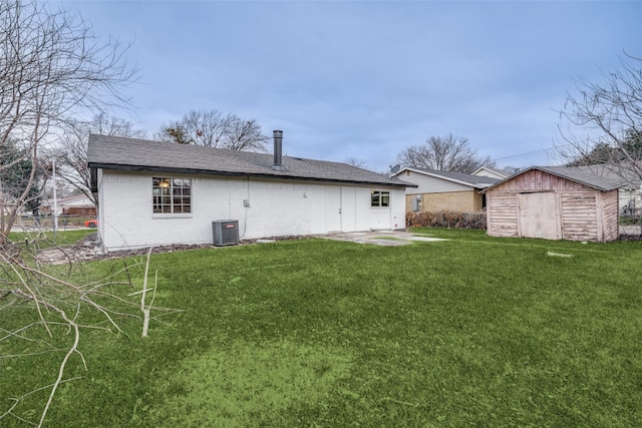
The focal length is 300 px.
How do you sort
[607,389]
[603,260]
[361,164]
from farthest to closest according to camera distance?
[361,164], [603,260], [607,389]

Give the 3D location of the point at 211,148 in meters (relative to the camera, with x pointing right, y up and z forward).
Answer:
(-4.68, 2.78, 12.95)

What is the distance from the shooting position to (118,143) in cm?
1040

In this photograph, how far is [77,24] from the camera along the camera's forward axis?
232 centimetres

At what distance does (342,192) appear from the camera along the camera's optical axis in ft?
43.6

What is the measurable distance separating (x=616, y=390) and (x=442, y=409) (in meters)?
1.22

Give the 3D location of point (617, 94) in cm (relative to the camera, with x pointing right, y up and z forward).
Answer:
(603, 243, 619)

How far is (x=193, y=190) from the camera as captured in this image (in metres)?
9.60

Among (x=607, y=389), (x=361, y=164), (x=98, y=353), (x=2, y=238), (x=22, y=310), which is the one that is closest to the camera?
(x=2, y=238)

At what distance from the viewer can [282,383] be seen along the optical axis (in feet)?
7.07

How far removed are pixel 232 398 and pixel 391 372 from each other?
1.14 meters

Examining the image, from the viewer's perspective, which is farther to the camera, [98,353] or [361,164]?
[361,164]

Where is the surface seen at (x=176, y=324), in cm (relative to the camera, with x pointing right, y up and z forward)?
(-153, -116, 321)

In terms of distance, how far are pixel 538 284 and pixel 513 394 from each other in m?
3.51

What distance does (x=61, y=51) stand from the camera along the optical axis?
2219 mm

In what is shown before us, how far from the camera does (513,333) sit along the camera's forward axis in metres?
2.94

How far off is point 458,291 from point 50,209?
4.71 meters

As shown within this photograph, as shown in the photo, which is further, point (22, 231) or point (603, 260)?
point (603, 260)

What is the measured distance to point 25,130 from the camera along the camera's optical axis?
91.6 inches

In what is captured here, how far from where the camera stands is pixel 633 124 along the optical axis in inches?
245

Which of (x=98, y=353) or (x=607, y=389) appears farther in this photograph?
(x=98, y=353)

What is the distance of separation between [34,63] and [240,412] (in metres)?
2.72

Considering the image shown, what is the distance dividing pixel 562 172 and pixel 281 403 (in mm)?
12845
